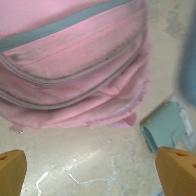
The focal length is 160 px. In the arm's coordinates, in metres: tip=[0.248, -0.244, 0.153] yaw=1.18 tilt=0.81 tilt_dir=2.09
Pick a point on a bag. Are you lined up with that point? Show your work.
Bag: at (61, 61)
Going straight down, the gripper lands at: (33, 136)
Error right in the picture ~ 0.006 m
Error up in the picture ~ 0.078 m
Picture right, in the arm's axes = (cos(yaw), sin(yaw)) = (cos(1.18), sin(1.18)) = (0.381, 0.925)
Picture up, in the arm's axes = (-sin(yaw), cos(yaw)) = (-0.925, 0.381)
Move = error right * picture right + error up * picture up = 0.006 * (0.381, 0.925) + 0.078 * (-0.925, 0.381) = (-0.070, 0.035) m
Target = tip + move = (0.248, -0.244) + (-0.070, 0.035) = (0.178, -0.209) m
Distance to move = sqrt((-0.070)**2 + 0.035**2) = 0.078 m
Lined up (within 0.02 m)? 0.078 >= 0.02, so no
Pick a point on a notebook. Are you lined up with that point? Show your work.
Notebook: at (165, 127)
Going straight down, the gripper lands at: (33, 136)
Error right in the picture ~ 0.258 m
Error up in the picture ~ 0.009 m
Picture right, in the arm's axes = (cos(yaw), sin(yaw)) = (cos(1.18), sin(1.18)) = (0.381, 0.925)
Picture up, in the arm's axes = (-sin(yaw), cos(yaw)) = (-0.925, 0.381)
Move = error right * picture right + error up * picture up = 0.258 * (0.381, 0.925) + 0.009 * (-0.925, 0.381) = (0.090, 0.242) m
Target = tip + move = (0.248, -0.244) + (0.090, 0.242) = (0.338, -0.002) m
Distance to move = sqrt(0.090**2 + 0.242**2) = 0.258 m
Lined up (within 0.02 m)? 0.258 >= 0.02, so no
